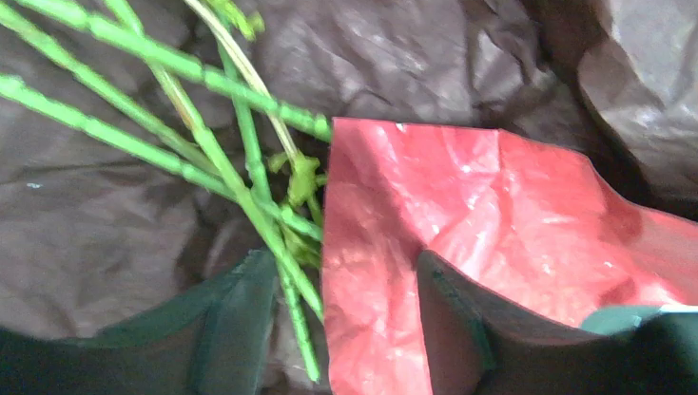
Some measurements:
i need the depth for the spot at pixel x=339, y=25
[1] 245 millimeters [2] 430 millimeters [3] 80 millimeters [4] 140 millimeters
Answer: 4
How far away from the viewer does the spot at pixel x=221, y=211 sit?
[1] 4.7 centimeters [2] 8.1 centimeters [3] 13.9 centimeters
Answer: 3
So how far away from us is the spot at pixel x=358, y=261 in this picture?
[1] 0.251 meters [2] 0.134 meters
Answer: 2
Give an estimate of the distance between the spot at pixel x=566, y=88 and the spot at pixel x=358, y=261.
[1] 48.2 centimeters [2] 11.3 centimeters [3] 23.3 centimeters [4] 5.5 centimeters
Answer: 2
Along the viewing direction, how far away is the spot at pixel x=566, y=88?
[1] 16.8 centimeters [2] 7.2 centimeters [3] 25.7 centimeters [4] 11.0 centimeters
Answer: 1
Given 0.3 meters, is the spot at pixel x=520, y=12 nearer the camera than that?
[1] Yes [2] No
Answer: 1
